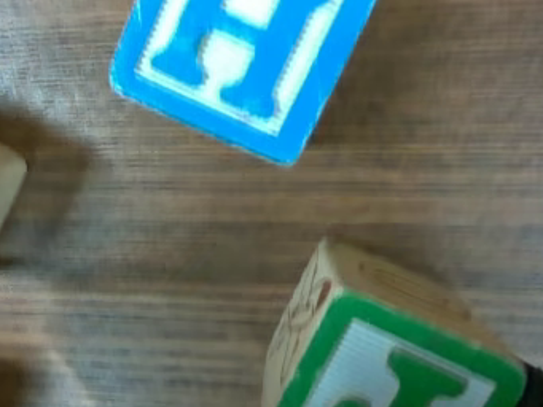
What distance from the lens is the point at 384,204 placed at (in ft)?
0.348

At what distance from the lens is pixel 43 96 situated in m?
0.104

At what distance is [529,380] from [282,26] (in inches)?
2.50

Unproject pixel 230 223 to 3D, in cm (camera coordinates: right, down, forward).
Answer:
(-0.9, 0.4, 10.7)

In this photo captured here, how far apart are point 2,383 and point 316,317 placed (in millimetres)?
80

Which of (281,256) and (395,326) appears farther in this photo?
(281,256)

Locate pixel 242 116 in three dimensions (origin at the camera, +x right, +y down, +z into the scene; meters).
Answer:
(-0.004, -0.012, 0.073)

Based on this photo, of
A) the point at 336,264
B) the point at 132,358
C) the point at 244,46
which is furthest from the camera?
the point at 132,358

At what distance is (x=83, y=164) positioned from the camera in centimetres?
10.6

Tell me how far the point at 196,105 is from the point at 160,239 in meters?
0.044

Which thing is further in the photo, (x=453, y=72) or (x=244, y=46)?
(x=453, y=72)

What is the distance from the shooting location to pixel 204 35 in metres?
0.071

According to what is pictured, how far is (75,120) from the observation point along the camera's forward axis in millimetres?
105

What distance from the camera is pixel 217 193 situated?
4.19 inches

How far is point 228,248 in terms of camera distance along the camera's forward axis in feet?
0.355

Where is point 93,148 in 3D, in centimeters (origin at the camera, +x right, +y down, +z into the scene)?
(-3.8, -1.2, 10.6)

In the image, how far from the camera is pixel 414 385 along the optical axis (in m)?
0.083

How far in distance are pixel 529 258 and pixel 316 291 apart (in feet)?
0.149

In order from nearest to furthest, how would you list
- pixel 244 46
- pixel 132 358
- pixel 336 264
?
pixel 244 46, pixel 336 264, pixel 132 358

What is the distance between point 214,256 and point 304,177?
25mm

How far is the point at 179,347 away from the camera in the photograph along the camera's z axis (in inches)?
4.47

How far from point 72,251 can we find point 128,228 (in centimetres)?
1.4
